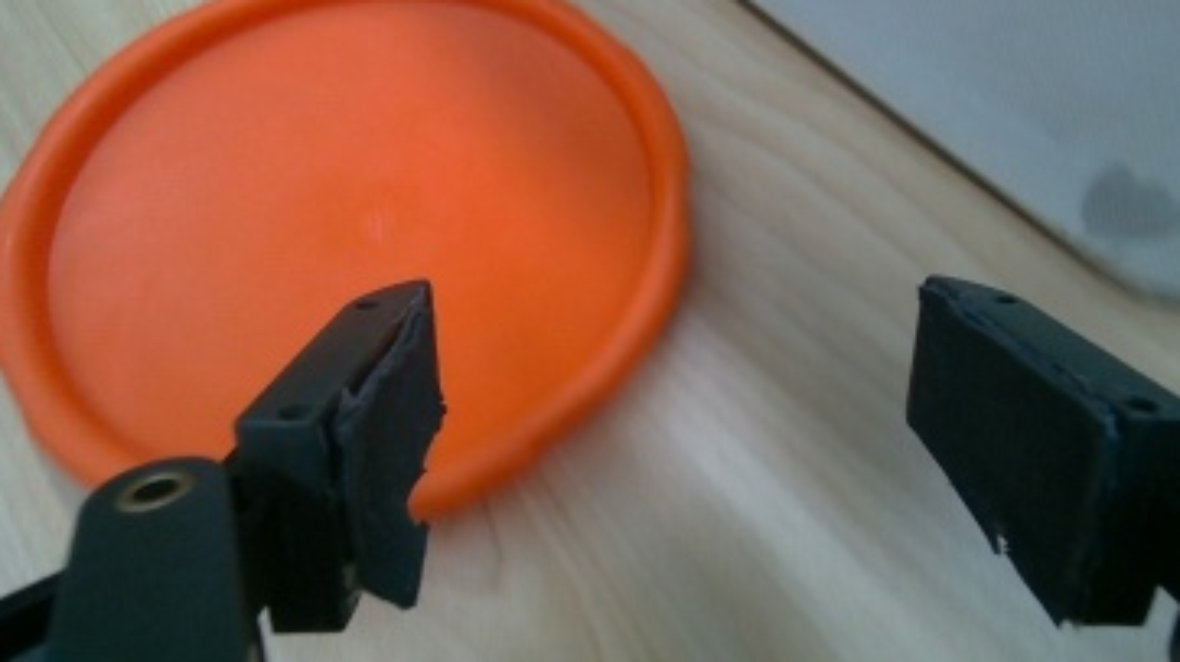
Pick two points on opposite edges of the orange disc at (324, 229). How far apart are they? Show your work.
Real size ~ 16.5 cm
Edge pixels: (4, 198), (682, 264)
Size in the image = sqrt((682 - 4)**2 + (264 - 198)**2) = 681 px
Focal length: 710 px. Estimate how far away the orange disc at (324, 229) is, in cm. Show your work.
Distance = focal length * real size / size in the image = 710 * 16.5 / 681 = 17.2 cm
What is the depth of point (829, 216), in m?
0.171
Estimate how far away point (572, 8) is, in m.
0.194
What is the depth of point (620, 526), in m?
0.141
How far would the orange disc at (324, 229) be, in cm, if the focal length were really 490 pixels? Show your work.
Distance = focal length * real size / size in the image = 490 * 16.5 / 681 = 11.9 cm
